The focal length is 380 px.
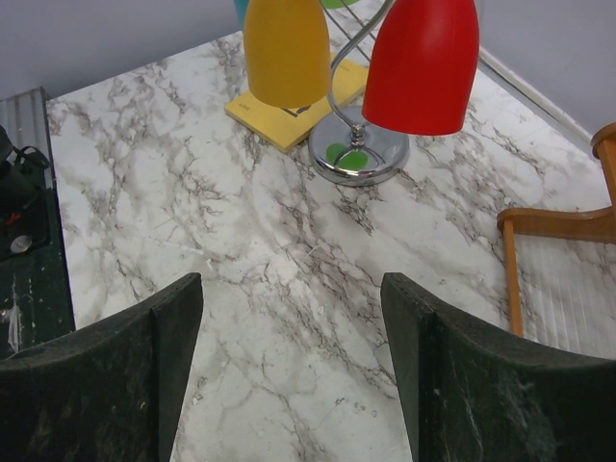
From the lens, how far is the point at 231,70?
0.698 metres

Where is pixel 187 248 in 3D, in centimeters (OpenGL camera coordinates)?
(-16.2, -2.1, -50.0)

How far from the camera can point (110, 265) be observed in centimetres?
49.8

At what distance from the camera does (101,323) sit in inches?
3.73

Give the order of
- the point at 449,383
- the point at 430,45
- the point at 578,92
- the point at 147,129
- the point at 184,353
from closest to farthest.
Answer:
the point at 449,383 → the point at 184,353 → the point at 430,45 → the point at 578,92 → the point at 147,129

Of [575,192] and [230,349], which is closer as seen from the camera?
[230,349]

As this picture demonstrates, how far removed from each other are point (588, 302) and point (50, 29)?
3.002ft

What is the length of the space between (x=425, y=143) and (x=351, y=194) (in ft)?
0.470

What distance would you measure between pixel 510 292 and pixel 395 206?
0.174 meters

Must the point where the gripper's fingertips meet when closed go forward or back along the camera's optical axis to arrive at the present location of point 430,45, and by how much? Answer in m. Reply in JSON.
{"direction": "forward", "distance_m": 0.104}

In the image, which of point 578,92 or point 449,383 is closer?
point 449,383

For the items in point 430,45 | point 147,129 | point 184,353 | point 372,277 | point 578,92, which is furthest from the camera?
point 147,129

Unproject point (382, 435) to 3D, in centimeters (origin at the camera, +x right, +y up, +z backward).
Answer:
(7.1, -19.7, -36.5)

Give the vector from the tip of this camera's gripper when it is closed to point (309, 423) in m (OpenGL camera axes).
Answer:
(0.006, -0.172, -0.228)

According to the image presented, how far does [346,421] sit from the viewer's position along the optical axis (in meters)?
0.375

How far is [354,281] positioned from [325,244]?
0.062 meters

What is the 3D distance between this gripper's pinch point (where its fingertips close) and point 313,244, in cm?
33.6

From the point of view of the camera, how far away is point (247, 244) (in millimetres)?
495

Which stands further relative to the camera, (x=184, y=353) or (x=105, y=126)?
(x=105, y=126)

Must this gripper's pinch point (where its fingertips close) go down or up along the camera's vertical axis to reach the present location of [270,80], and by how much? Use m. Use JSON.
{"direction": "up", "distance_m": 0.159}

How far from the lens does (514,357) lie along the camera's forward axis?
0.066 meters

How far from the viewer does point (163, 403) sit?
10.6 cm

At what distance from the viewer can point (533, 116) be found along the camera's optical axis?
1.860ft

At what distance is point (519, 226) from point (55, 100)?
809mm

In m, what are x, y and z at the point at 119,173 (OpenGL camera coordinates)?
(-0.296, 0.092, -0.586)

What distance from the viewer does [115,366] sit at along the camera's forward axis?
0.081 m

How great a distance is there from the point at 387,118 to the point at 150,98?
54.2 cm
